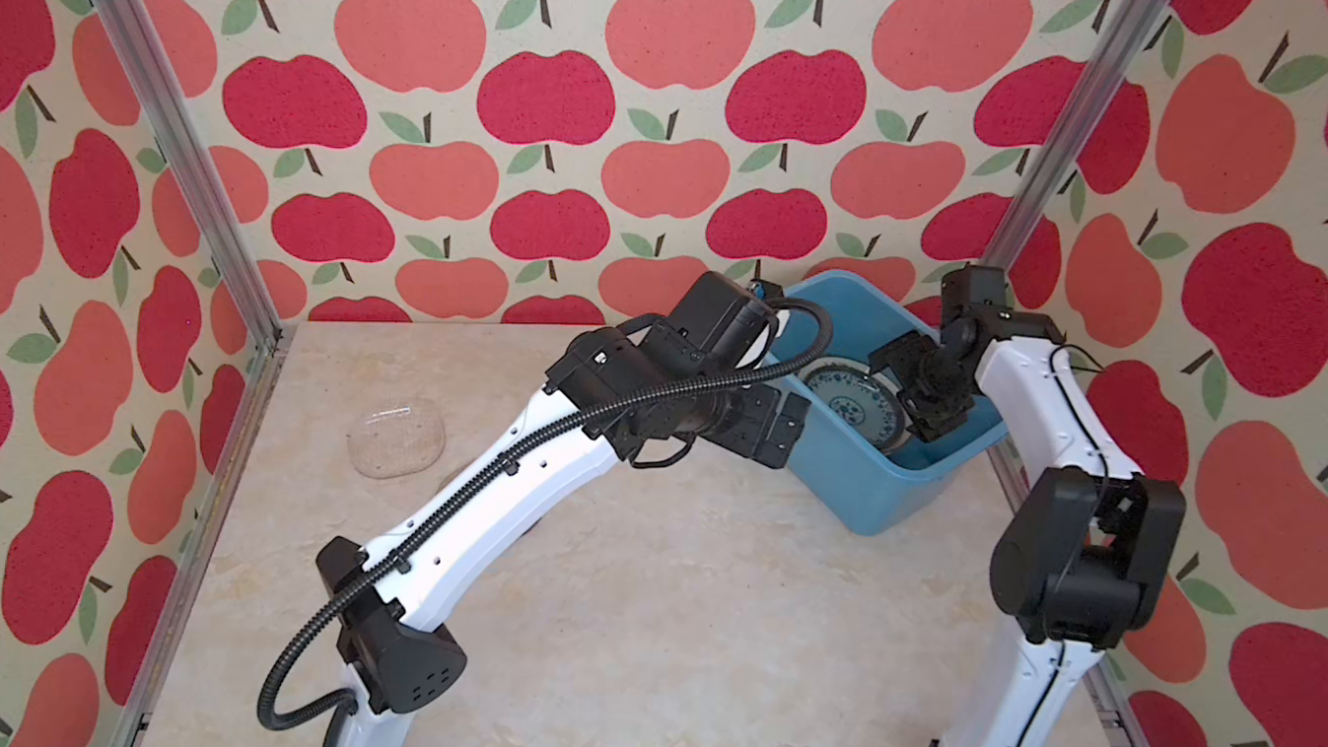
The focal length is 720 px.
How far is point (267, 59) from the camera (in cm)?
91.5
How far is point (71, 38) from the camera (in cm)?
79.6
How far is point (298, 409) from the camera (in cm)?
113.0
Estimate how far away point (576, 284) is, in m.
1.202
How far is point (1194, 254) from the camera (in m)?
0.794
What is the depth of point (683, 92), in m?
0.972
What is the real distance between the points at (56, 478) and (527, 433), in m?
0.597
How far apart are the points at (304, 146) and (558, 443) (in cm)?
75.3
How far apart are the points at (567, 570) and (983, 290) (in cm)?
59.3
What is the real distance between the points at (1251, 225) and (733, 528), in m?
0.642
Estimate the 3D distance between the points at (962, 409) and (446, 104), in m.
0.765
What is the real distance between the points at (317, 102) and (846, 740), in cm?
102.9
